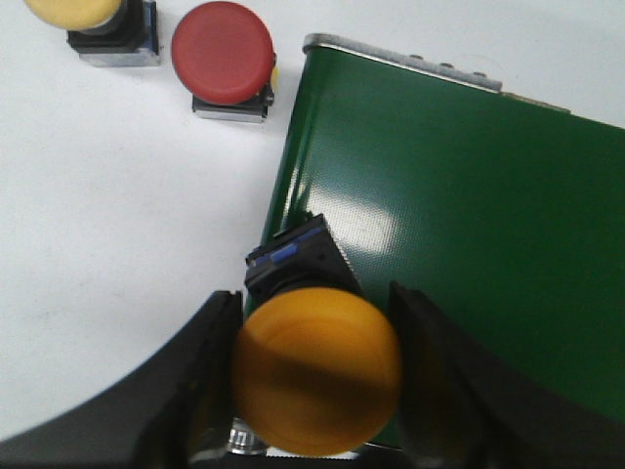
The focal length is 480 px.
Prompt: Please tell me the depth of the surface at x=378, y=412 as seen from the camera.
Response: 10.2 cm.

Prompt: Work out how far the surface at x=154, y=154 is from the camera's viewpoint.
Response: 25.2 cm.

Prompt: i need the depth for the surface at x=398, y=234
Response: 19.6 cm.

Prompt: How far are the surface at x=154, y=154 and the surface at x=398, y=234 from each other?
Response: 13.7 cm.

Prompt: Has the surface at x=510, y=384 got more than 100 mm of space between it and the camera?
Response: No.

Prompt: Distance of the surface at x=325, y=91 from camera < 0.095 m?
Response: No.

